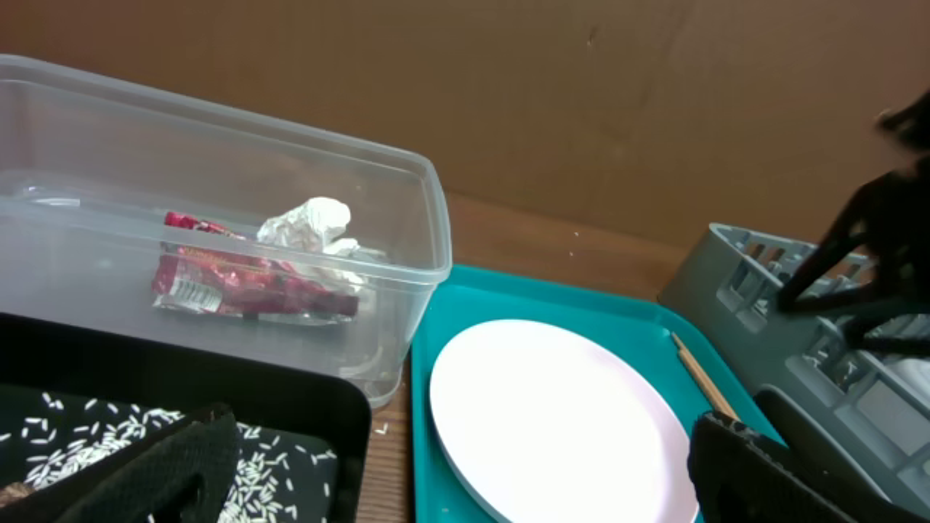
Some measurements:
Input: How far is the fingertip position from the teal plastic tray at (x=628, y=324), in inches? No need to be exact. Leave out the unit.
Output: 16
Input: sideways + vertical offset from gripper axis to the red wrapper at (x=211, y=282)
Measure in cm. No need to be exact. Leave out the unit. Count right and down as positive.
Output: (-13, 4)
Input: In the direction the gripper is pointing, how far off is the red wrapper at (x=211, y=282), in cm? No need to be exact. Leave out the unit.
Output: 13
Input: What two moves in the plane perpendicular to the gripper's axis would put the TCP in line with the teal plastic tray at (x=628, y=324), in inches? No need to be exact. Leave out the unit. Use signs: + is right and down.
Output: (6, 8)
